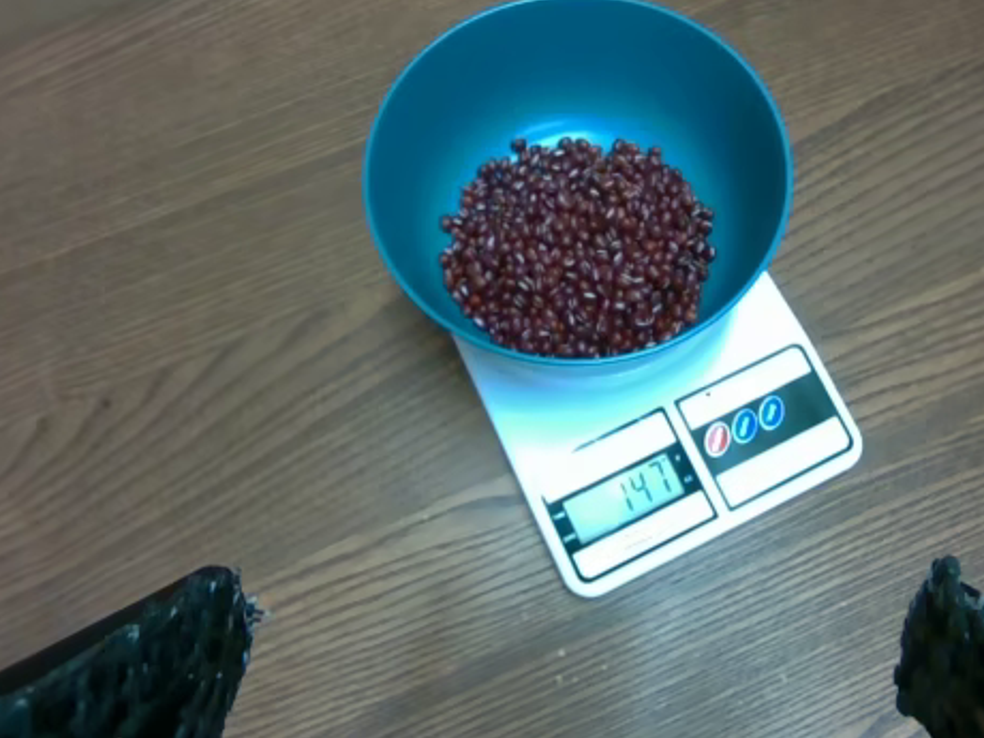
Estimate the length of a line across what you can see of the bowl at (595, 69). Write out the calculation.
True size ≈ 16.7 cm
Opposite edges: (364, 179), (792, 179)
Apparent size = 792 − 364 = 428 px
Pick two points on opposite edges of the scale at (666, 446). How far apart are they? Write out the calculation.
True size ≈ 15.3 cm
Opposite edges: (515, 475), (802, 331)
Apparent size = √((802 − 515)² + (475 − 331)²) = 321 px
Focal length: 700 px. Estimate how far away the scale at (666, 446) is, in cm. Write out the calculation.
Distance from the camera = focal length × true size / apparent size = 700 × 15.3 / 321 = 33.4 cm
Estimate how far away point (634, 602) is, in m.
0.32
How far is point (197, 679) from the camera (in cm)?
8.5
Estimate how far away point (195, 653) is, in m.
0.08
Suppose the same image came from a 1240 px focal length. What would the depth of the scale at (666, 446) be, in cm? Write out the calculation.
Distance from the camera = focal length × true size / apparent size = 1240 × 15.3 / 321 = 59.1 cm
